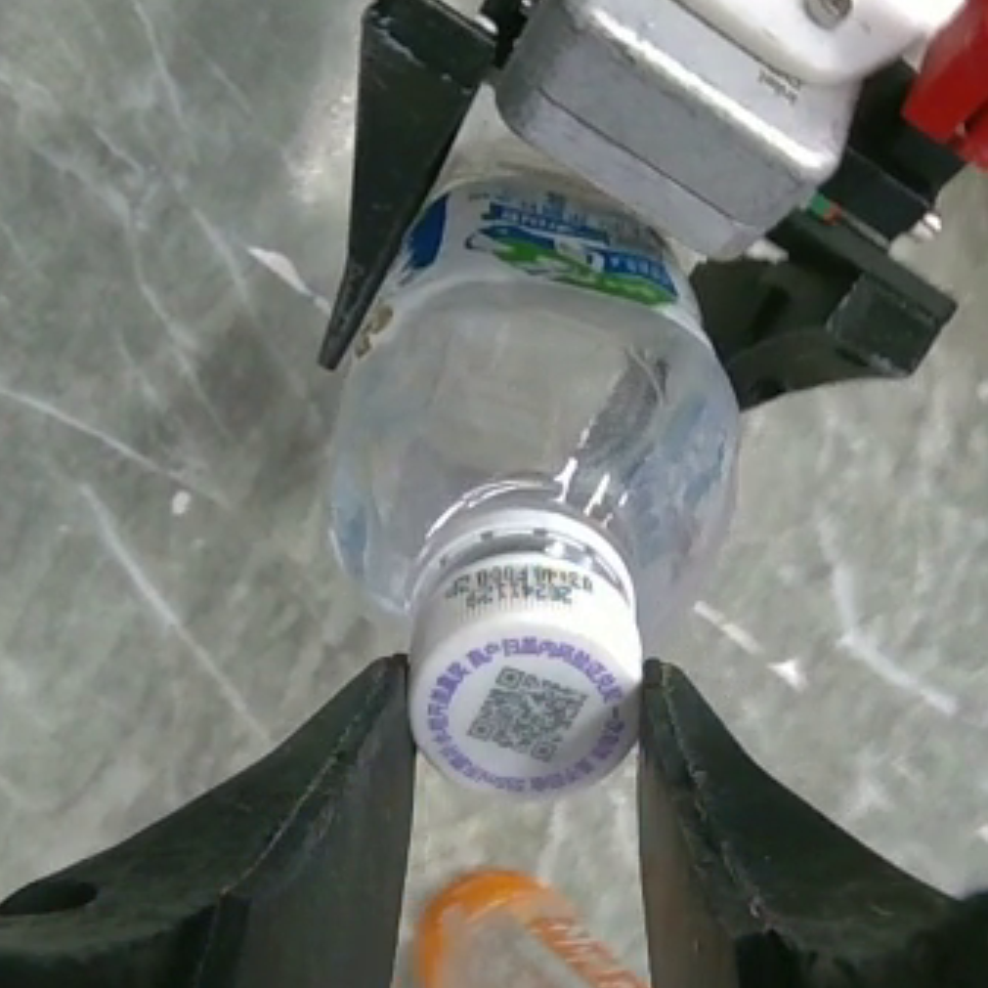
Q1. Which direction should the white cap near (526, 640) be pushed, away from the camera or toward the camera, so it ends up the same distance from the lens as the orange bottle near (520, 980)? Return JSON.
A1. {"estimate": "away from the camera"}

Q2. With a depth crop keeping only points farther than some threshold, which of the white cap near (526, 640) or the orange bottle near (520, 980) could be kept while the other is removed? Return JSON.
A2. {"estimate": "the orange bottle"}

